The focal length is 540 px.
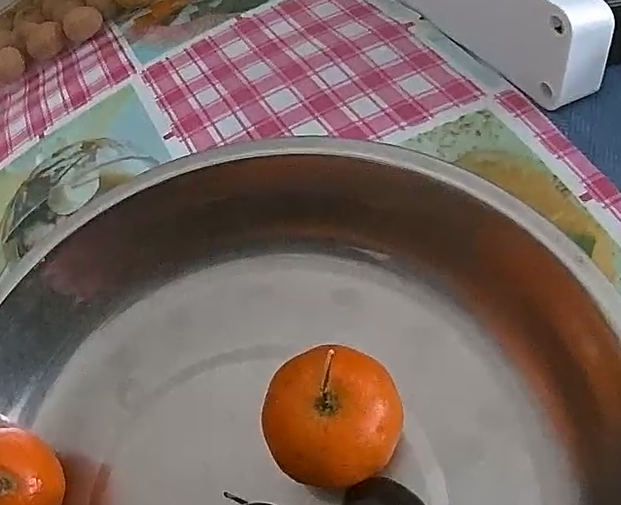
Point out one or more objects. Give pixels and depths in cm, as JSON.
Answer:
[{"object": "white plastic box", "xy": [499, 8], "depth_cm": 20.0}, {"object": "wide steel tray", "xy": [583, 286], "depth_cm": 12.7}]

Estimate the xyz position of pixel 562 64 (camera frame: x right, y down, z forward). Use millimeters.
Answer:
(97, -78, 186)

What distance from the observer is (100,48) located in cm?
30.3

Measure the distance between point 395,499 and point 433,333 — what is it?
0.055 metres

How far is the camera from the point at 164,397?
0.554 feet

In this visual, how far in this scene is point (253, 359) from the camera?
17.0 cm

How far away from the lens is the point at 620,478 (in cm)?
11.0

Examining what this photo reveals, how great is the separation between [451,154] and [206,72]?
0.424 ft

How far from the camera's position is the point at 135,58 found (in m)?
0.280

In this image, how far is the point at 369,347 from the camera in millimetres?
162

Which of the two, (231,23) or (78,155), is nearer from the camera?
(78,155)

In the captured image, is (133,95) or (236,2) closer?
(133,95)

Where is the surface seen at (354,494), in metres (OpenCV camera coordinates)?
(0.012, 0.059, 0.124)

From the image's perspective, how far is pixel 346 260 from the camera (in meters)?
0.175

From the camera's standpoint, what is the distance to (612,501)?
0.361 feet

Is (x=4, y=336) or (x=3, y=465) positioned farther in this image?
(x=4, y=336)

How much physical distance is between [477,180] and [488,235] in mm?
16

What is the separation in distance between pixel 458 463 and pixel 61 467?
4.87 inches
